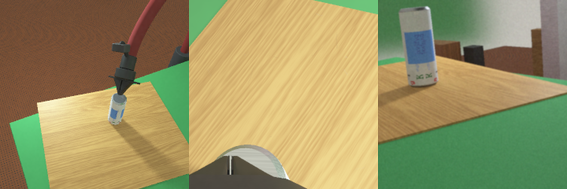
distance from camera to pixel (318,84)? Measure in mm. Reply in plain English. The depth is 336 mm.
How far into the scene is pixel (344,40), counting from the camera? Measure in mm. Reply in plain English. About 365 mm.
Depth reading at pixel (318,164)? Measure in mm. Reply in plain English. Approximately 283 mm.
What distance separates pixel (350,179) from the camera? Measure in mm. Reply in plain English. Roughly 271 mm from the viewpoint.
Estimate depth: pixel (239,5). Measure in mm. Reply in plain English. The depth is 441 mm.
